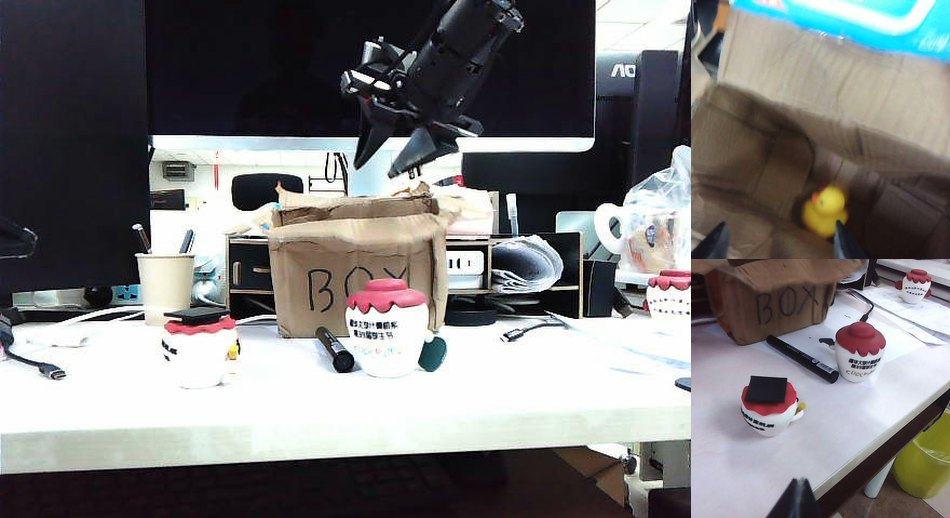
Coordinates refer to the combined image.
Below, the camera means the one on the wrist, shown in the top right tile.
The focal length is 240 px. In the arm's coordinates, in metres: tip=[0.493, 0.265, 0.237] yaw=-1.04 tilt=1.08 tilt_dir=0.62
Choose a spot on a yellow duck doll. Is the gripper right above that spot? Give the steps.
Yellow duck doll: pixel (825, 211)
Going straight down, the gripper lands at: (818, 248)
Gap right in the image: about 0.003 m
Gap up in the image: about 0.032 m
Image right, in the arm's axes = (cos(yaw), sin(yaw)) = (cos(-1.04), sin(-1.04)) = (0.506, -0.862)
Image up, in the arm's axes = (-sin(yaw), cos(yaw)) = (0.862, 0.506)
Move = gap right * image right + gap up * image up = 0.003 * (0.506, -0.862) + 0.032 * (0.862, 0.506) = (0.029, 0.014) m
New position = tip + move = (0.493, 0.265) + (0.029, 0.014) = (0.522, 0.279) m
Distance to move = sqrt(0.029^2 + 0.014^2) = 0.032 m
Lined up (within 0.02 m)? 0.032 >= 0.02, so no
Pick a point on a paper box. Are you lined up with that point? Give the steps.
Paper box: pixel (792, 71)
Going straight down, the gripper lands at: (818, 248)
Gap right in the image: about -0.007 m
Gap up in the image: about 0.101 m
Image right, in the arm's axes = (cos(yaw), sin(yaw)) = (cos(-1.04), sin(-1.04)) = (0.506, -0.862)
Image up, in the arm's axes = (-sin(yaw), cos(yaw)) = (0.862, 0.506)
Move = gap right * image right + gap up * image up = -0.007 * (0.506, -0.862) + 0.101 * (0.862, 0.506) = (0.084, 0.057) m
New position = tip + move = (0.493, 0.265) + (0.084, 0.057) = (0.577, 0.322) m
Distance to move = sqrt(0.084^2 + 0.057^2) = 0.102 m
Lined up (within 0.02 m)? 0.102 >= 0.02, so no
